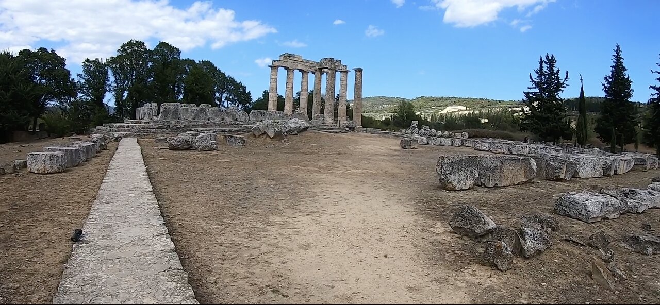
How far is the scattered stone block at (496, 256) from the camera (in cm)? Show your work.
Opposite edges: (483, 255), (513, 255)
Physical size: about 28.5 cm
Apparent size = 513 - 483 = 30 px
Focal length: about 420 px
Depth = focal length * physical size / apparent size = 420 * 28.5 / 30 = 399.0 cm
